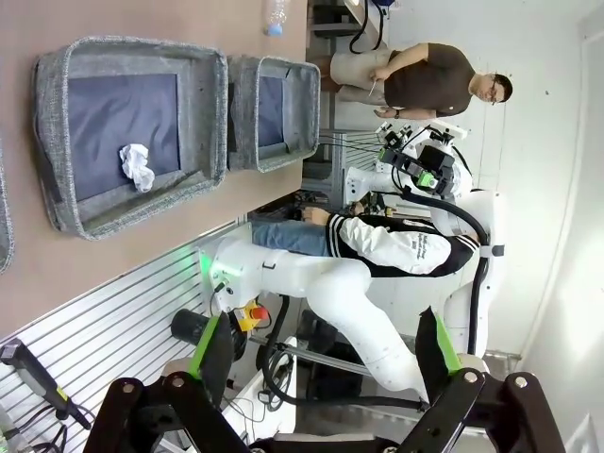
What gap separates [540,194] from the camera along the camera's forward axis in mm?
2809

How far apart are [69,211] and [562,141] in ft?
11.86

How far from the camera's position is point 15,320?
0.30 meters

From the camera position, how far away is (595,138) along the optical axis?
7.269ft

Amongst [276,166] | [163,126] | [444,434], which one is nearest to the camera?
[444,434]

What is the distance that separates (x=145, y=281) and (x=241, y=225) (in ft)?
1.21

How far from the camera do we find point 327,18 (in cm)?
269.7

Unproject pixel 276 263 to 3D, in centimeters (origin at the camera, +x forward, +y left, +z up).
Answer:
(83.6, 7.2, -7.8)

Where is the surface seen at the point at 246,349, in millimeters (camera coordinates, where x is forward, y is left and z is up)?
(1195, 215, -432)

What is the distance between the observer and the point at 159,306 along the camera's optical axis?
2.421 feet

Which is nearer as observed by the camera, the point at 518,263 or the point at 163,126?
the point at 163,126

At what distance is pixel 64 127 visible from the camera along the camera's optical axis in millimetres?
260

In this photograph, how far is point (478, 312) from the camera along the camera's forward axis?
2.272ft

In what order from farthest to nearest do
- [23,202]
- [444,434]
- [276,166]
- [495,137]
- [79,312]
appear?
[495,137] → [276,166] → [79,312] → [23,202] → [444,434]

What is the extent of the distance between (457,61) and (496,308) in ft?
9.45

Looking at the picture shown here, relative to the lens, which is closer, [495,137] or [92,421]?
[92,421]

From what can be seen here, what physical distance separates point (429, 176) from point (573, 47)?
127.66 inches

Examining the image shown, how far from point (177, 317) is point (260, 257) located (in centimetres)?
25.9

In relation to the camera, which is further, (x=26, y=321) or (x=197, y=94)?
(x=197, y=94)

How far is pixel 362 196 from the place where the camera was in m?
1.95

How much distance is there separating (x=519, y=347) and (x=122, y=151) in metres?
4.36

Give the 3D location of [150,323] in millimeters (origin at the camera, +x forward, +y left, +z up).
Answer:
(709, 354, -209)

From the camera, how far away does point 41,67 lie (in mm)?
254
